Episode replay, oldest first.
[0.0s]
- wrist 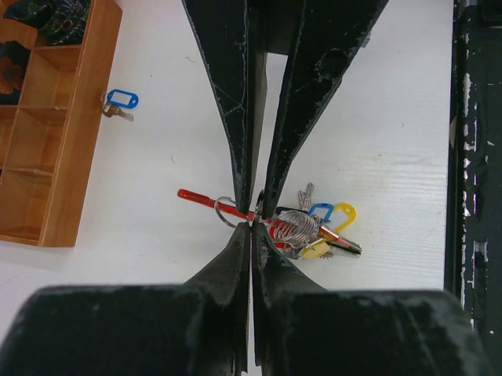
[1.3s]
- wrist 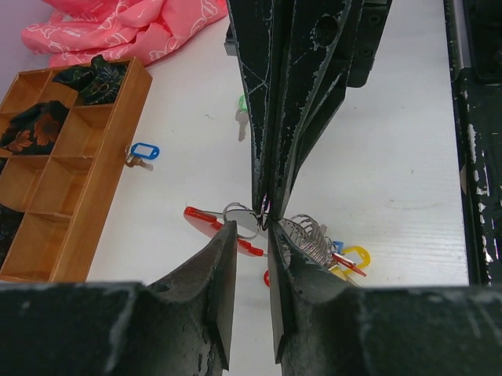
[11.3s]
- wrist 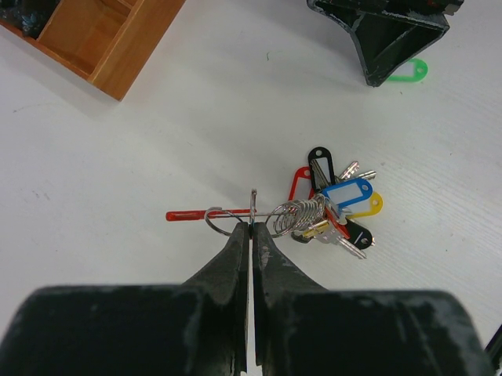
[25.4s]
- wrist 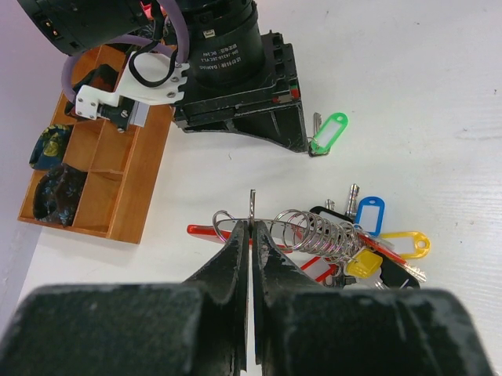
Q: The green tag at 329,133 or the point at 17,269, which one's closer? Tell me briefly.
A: Should be the green tag at 329,133.
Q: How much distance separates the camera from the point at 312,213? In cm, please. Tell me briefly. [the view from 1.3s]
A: Somewhere near 34.0cm.
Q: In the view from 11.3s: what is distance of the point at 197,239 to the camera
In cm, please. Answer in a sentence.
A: It's 31.1cm away.
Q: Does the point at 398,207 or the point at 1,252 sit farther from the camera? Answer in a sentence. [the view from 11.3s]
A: The point at 1,252 is the farther one.
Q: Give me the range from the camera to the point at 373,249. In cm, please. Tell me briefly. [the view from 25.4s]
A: 22.4cm.
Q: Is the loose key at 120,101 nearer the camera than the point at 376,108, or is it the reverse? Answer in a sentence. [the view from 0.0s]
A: The point at 376,108 is closer to the camera.
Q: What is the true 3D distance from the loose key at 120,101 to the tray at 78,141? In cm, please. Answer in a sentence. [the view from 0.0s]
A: My estimate is 7.5cm.
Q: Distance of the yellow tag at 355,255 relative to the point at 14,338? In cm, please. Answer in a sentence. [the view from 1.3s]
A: It's about 31.0cm.
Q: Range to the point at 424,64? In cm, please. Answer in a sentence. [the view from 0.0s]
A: The depth is 32.5cm.
